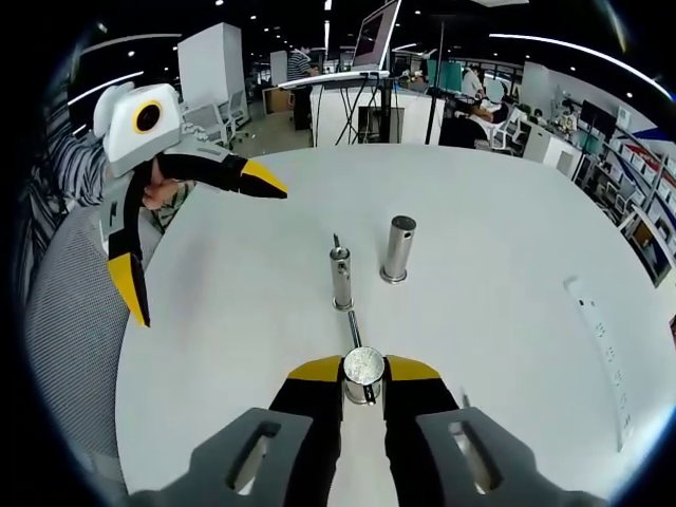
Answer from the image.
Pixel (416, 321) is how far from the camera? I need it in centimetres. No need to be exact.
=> That's 18 centimetres.
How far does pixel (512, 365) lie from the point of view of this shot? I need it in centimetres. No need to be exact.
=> Roughly 14 centimetres.
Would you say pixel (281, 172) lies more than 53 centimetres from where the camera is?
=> nope
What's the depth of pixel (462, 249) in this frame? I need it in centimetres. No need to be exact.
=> Looks like 24 centimetres.
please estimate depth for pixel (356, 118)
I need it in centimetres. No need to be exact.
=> Roughly 164 centimetres.
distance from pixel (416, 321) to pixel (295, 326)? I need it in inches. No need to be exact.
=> That's roughly 4 inches.
